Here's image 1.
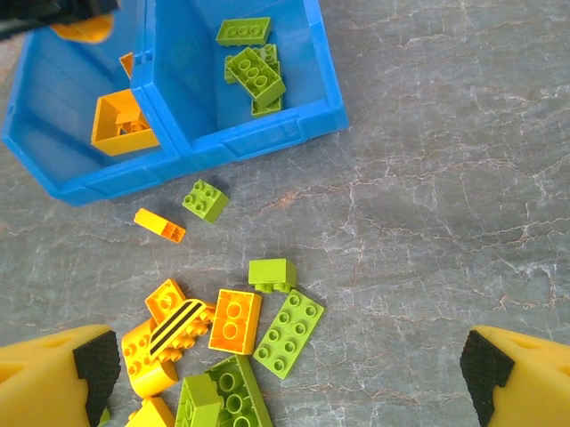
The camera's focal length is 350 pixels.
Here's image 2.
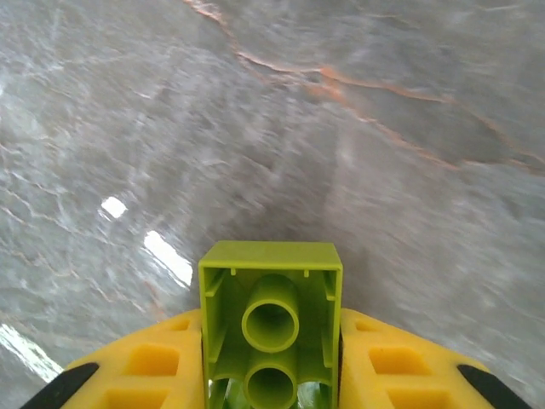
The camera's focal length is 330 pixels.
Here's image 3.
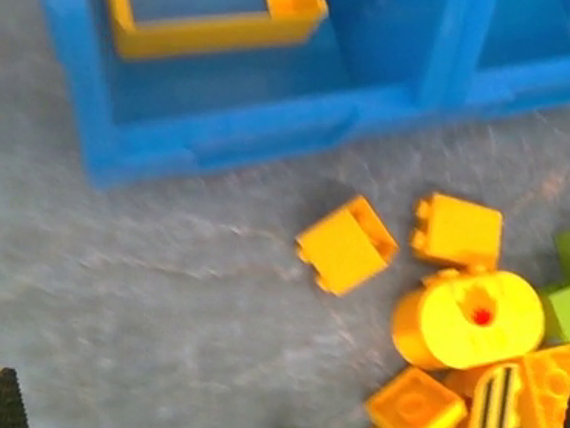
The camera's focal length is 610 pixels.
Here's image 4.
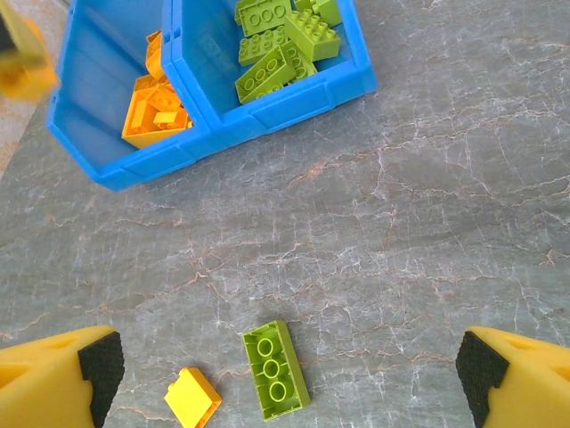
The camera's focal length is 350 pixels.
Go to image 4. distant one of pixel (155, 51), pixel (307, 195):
Pixel (155, 51)
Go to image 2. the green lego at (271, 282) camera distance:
86 millimetres
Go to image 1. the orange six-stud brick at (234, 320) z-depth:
285 millimetres
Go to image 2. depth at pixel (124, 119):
100 millimetres
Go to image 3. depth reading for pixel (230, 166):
296 millimetres
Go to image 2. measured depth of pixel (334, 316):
78 millimetres
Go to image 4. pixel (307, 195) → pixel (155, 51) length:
270 millimetres
